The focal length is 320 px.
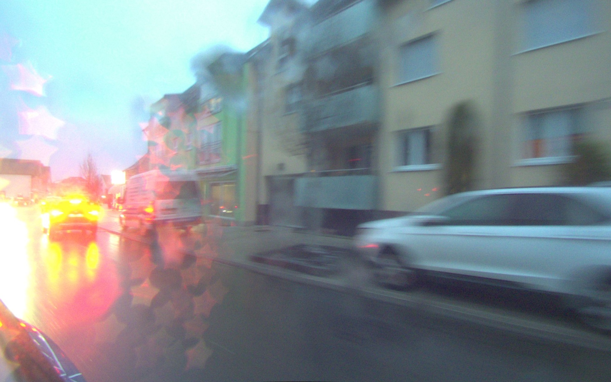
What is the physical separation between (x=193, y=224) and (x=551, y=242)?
38.1ft

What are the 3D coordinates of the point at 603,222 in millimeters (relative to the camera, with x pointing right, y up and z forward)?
(3362, -355, 3527)

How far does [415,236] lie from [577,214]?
1984mm

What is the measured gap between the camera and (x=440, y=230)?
15.6 ft

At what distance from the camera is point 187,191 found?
42.7ft

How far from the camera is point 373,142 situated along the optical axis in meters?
12.9

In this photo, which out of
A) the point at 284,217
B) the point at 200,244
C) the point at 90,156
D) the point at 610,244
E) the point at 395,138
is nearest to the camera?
the point at 610,244

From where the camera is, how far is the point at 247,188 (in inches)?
607

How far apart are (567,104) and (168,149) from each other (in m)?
23.1

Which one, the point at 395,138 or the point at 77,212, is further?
the point at 77,212

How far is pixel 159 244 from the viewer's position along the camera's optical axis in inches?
444

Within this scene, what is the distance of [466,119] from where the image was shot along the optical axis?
8.13 m

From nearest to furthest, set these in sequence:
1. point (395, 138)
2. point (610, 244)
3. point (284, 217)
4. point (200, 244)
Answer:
point (610, 244), point (395, 138), point (200, 244), point (284, 217)

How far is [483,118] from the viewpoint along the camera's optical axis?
8461 millimetres

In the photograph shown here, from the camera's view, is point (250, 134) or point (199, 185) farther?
point (250, 134)

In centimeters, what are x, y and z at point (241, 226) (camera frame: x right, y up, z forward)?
(-285, -174, 1535)

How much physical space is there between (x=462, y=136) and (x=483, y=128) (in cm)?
80

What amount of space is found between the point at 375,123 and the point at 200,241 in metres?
8.02

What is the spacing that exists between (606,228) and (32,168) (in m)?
90.1

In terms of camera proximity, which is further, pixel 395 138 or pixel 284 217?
pixel 284 217

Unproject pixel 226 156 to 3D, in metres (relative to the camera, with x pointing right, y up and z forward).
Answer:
(-3.94, 1.70, 16.79)

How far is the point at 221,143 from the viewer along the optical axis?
16955 millimetres

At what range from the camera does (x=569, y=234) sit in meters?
3.70
